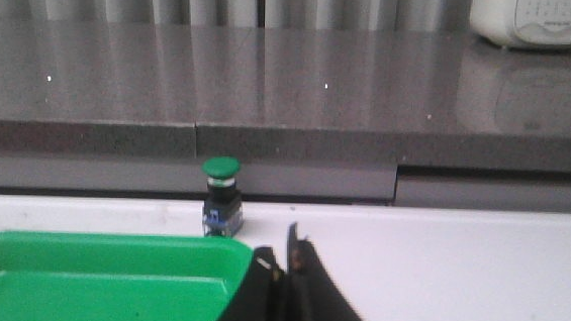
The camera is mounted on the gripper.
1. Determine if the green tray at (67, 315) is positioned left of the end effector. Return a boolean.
true
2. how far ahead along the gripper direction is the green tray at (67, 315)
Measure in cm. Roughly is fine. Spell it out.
twenty-two centimetres
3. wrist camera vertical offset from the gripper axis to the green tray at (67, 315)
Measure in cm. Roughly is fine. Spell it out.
nineteen centimetres down
